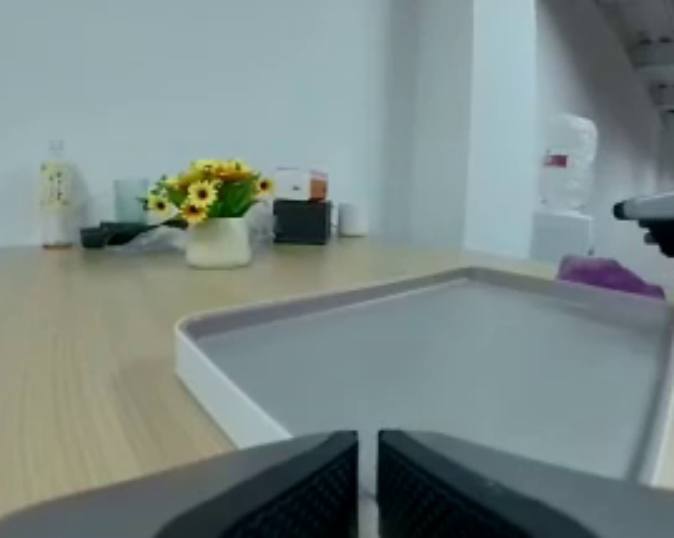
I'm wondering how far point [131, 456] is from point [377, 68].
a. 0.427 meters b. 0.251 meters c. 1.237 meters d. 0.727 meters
c.
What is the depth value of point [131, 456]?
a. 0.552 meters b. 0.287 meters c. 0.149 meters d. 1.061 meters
c.
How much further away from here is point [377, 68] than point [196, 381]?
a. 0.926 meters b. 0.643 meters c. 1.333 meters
a.
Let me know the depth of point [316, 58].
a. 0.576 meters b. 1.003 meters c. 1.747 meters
b.
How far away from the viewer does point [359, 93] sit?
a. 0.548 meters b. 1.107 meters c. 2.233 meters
b.
